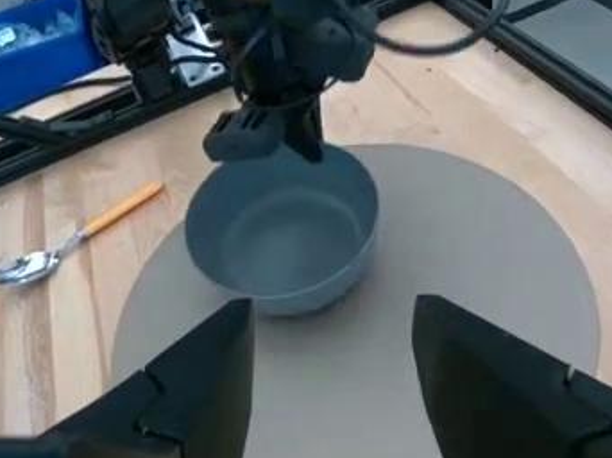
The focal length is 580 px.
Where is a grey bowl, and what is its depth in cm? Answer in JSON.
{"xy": [283, 244], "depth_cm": 51.3}
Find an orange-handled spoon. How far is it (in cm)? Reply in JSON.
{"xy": [76, 238], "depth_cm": 61.1}
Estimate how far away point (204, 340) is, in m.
0.083
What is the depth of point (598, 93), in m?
0.538
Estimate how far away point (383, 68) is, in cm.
68.2
